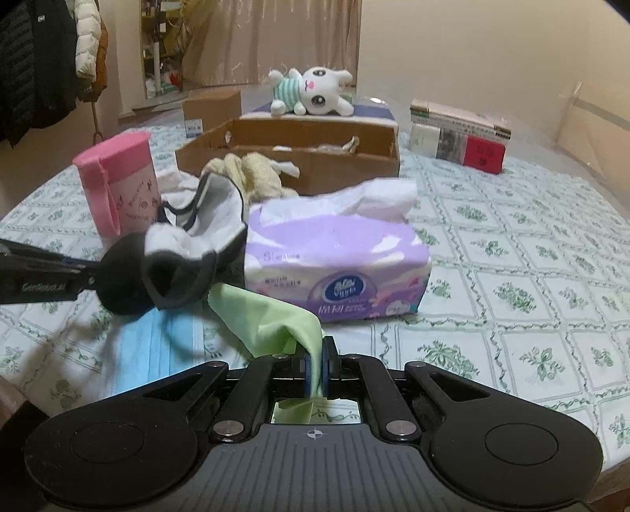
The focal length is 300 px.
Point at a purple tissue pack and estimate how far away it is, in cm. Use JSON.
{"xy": [340, 267], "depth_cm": 19.7}
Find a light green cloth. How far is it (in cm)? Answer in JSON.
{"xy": [270, 326], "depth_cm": 14.2}
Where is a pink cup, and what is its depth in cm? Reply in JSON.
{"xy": [117, 171], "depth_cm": 21.5}
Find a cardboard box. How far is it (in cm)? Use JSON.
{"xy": [325, 173], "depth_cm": 37.4}
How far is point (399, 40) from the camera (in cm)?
104.4
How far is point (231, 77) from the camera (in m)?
1.870
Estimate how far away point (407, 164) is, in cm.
50.9
